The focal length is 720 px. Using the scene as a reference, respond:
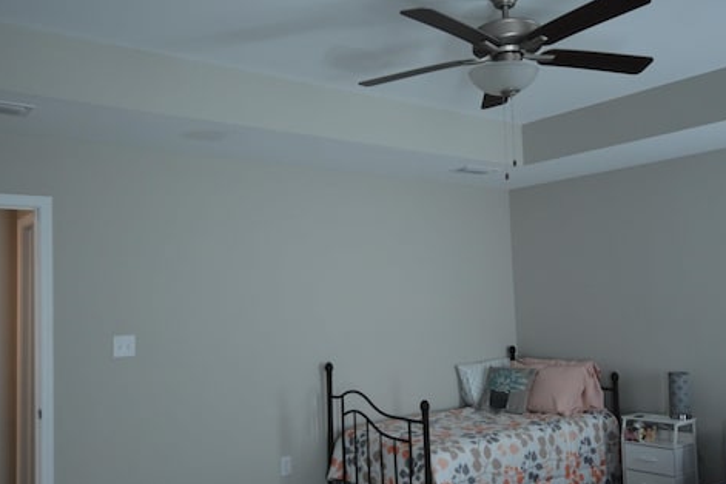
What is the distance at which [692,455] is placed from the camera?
14.4 ft

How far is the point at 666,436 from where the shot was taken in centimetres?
457

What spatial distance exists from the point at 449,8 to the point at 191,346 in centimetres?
236

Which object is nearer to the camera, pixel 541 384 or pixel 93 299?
pixel 93 299

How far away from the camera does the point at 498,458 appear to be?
409 centimetres

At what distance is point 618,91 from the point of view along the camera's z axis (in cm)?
422

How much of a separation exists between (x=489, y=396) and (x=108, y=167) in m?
3.01

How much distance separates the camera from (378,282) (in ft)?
16.4

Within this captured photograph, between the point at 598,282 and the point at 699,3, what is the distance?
260 centimetres

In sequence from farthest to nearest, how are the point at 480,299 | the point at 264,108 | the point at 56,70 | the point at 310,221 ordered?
the point at 480,299, the point at 310,221, the point at 264,108, the point at 56,70

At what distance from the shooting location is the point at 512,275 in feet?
19.2

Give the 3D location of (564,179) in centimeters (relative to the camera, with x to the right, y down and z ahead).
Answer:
(155, -48, 546)

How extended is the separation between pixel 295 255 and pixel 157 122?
1.36 metres

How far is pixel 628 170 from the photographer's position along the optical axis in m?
5.06

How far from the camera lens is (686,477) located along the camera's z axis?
4.34 metres

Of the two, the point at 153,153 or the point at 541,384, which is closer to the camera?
the point at 153,153

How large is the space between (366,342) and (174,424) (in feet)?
4.59

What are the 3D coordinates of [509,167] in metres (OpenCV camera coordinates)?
(1.02, -0.52, 4.98)

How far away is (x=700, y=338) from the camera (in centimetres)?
461

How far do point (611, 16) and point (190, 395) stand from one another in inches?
118

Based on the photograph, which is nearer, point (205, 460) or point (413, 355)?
point (205, 460)

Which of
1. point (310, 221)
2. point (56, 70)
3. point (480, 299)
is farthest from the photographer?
point (480, 299)

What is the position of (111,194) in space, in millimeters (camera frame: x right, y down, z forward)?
(-1361, -254, 3949)
